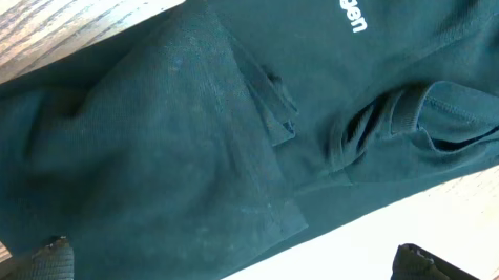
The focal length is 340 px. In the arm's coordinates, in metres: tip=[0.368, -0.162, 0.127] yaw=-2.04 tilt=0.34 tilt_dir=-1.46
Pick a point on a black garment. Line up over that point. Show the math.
Black garment: at (332, 86)
Spot straight below the gripper: (174, 132)
Gap right in the picture: about 0.113 m
Gap up in the picture: about 0.027 m
Picture right, in the arm's axes = (cos(yaw), sin(yaw)) = (cos(-2.04), sin(-2.04)) = (-0.452, -0.892)
Picture up, in the arm's axes = (-sin(yaw), cos(yaw)) = (0.892, -0.452)
Move = gap right * picture right + gap up * picture up = 0.113 * (-0.452, -0.892) + 0.027 * (0.892, -0.452) = (-0.027, -0.113) m
Target = tip + move = (0.368, -0.162) + (-0.027, -0.113) = (0.341, -0.275) m
Distance to move = sqrt((-0.027)^2 + (-0.113)^2) = 0.116 m
Lined up to begin with (within 0.02 m)? 0.116 >= 0.02, so no
